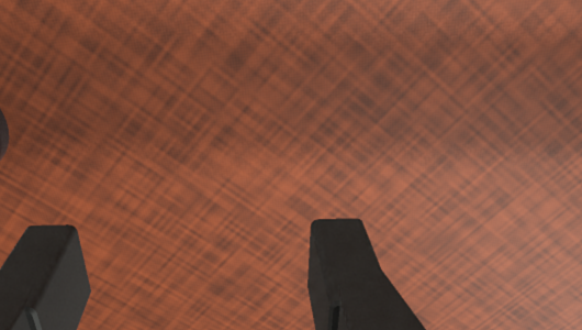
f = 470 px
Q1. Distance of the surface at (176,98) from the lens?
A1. ~0.266 m.

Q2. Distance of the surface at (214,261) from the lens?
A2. ~0.326 m.

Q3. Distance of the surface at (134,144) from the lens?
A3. ~0.276 m.

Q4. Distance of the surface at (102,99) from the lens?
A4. ~0.260 m.

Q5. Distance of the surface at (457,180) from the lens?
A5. ~0.320 m.

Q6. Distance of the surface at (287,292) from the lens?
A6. ~0.348 m.

